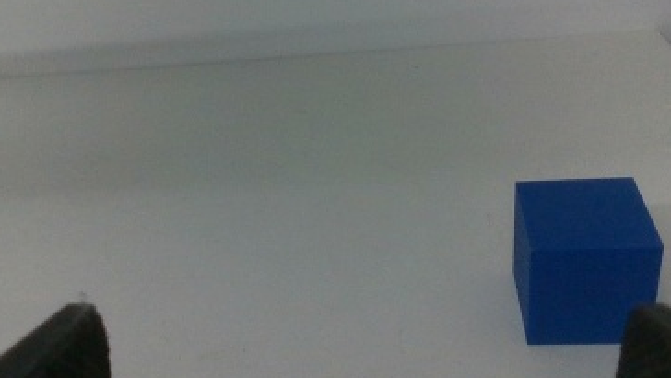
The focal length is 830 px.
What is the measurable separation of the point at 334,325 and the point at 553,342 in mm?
94

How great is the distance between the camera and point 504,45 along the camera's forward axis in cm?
63.1

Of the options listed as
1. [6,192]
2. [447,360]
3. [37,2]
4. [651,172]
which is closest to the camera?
[447,360]

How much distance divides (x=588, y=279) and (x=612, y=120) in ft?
0.69

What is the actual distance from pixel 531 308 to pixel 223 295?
0.14 m

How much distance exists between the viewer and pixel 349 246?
427 mm

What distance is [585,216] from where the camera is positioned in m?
0.34

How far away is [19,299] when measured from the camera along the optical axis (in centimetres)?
40.7

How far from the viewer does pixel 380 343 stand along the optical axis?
1.192 ft

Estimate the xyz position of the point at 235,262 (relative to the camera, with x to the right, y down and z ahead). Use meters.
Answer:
(-0.051, 0.037, 0.421)

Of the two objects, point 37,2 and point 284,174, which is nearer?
point 284,174

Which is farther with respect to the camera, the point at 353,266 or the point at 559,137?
the point at 559,137

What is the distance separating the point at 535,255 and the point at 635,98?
0.829 ft

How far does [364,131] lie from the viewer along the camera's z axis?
1.739 ft

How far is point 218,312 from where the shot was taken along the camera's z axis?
0.39m

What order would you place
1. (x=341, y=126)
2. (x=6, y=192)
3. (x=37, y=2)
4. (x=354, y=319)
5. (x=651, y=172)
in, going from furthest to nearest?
(x=37, y=2)
(x=341, y=126)
(x=6, y=192)
(x=651, y=172)
(x=354, y=319)

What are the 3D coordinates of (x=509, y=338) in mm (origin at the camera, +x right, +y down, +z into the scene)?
(74, 63, 361)

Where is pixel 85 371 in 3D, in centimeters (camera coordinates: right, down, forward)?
(-3.2, 2.4, 10.8)

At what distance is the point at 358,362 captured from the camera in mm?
355

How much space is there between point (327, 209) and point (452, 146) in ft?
0.32

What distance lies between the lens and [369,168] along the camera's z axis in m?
0.49

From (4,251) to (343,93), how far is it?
0.25 meters
